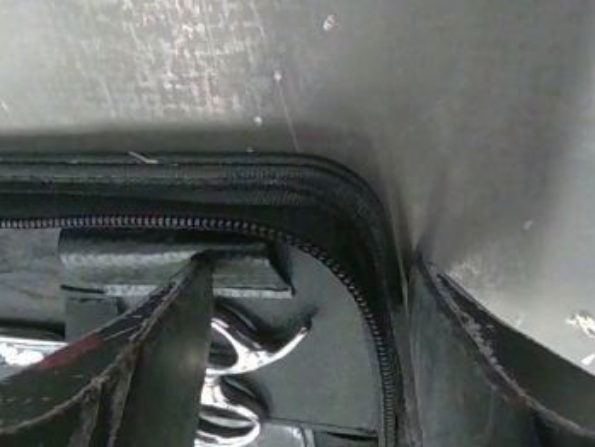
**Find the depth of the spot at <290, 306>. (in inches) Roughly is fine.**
6 inches

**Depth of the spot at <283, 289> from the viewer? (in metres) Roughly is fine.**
0.16 metres

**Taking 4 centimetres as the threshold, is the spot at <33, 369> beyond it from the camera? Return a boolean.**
true

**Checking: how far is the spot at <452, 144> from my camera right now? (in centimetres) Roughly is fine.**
13 centimetres

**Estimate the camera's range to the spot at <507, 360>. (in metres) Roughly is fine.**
0.09 metres

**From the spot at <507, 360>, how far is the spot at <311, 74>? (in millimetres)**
64 millimetres

